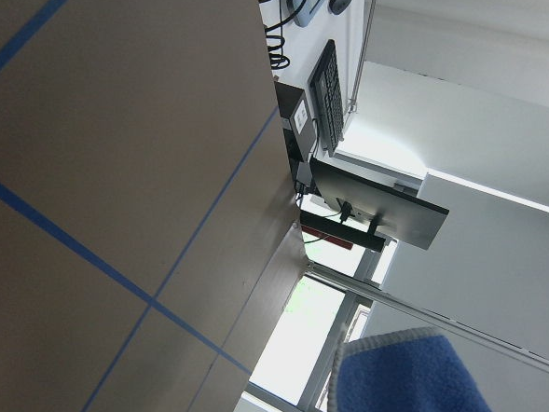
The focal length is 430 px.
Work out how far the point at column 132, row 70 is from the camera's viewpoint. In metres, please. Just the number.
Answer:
0.437
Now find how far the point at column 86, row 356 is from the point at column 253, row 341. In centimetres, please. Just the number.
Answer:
72.6
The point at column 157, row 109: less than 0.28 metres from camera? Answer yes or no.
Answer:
No
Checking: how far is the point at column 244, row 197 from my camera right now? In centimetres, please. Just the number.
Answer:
79.5
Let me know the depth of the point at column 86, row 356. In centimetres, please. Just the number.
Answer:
53.3
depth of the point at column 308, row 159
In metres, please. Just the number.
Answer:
1.277
